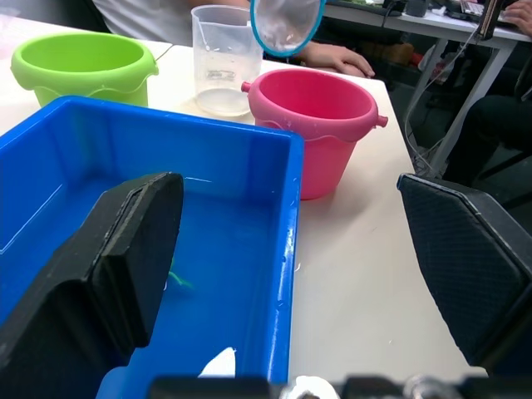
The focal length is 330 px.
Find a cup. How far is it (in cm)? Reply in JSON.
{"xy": [228, 53], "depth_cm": 36.4}
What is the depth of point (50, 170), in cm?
23.3
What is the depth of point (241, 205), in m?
0.269
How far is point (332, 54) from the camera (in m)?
0.747
